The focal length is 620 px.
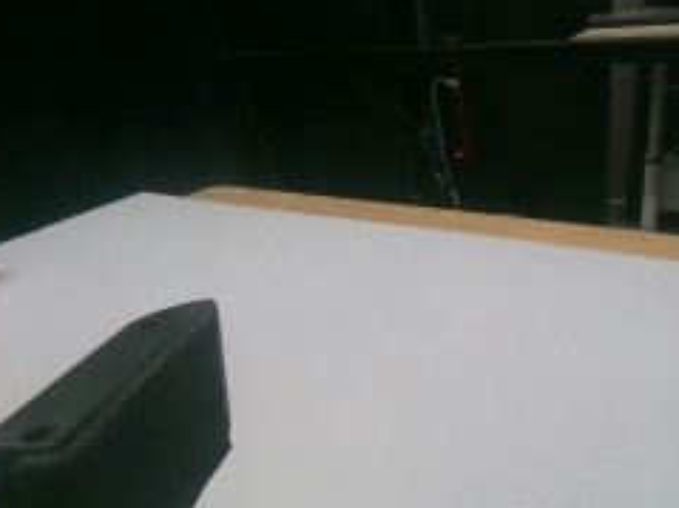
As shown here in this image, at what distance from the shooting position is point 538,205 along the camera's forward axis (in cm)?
217.3

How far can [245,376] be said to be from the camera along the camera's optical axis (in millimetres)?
357

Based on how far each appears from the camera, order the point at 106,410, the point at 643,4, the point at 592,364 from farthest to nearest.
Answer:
the point at 643,4 > the point at 592,364 > the point at 106,410

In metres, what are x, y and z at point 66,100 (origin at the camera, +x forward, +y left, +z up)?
(1.267, 0.508, 0.289)

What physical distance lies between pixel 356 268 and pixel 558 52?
0.812m

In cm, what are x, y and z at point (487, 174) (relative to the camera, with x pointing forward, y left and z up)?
(225.5, -55.0, 29.5)

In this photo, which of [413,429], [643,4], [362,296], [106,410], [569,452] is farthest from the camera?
[643,4]

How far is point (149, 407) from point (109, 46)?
1398mm

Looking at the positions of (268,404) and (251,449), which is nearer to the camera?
(251,449)

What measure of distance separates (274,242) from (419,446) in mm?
314

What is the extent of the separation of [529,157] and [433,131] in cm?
41.7

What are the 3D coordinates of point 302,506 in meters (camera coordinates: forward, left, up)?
(0.254, 0.015, -0.104)

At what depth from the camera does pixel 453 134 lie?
2.103m

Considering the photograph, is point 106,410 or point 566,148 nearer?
point 106,410

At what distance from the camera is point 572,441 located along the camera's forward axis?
26.3 centimetres

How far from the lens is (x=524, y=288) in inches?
16.20

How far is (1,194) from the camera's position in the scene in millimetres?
1183

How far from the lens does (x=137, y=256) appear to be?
0.565 meters

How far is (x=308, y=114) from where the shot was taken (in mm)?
1699

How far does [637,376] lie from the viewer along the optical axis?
0.299m

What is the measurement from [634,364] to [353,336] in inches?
6.47

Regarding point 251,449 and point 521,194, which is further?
point 521,194

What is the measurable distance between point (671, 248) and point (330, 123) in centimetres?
131.7
